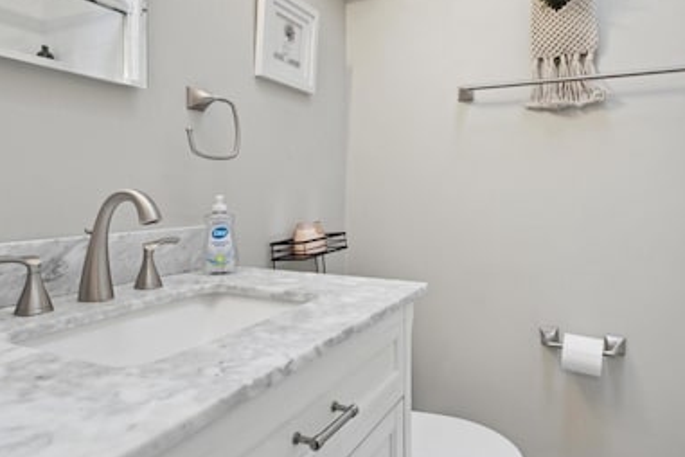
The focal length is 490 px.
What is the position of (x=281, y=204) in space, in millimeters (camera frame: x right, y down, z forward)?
(-193, -84, 1632)

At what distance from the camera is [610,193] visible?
4.88 feet

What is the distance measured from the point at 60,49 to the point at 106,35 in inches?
4.3

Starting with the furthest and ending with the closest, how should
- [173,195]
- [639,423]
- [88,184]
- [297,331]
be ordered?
[639,423], [173,195], [88,184], [297,331]

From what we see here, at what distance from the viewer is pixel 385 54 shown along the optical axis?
6.11 ft

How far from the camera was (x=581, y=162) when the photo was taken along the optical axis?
1525 millimetres

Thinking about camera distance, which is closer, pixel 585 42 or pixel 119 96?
pixel 119 96

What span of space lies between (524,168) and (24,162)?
4.52 ft

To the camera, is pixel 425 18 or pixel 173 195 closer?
pixel 173 195

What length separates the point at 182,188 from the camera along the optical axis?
50.5 inches

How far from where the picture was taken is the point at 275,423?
658mm

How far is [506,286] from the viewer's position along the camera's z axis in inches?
66.0

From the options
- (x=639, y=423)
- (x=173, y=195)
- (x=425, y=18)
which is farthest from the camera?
(x=425, y=18)

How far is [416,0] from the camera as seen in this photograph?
179cm

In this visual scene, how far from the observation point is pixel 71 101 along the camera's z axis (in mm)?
1029

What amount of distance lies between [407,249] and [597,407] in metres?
0.82

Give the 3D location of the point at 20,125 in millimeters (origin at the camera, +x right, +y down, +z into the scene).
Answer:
(-586, -194, 952)

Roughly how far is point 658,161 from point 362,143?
1032mm

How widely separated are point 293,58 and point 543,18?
0.81 metres

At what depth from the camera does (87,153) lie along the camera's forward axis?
1.06m

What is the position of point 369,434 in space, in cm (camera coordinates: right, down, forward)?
(5, 37, 92)

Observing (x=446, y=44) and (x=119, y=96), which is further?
(x=446, y=44)

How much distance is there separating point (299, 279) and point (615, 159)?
1060mm
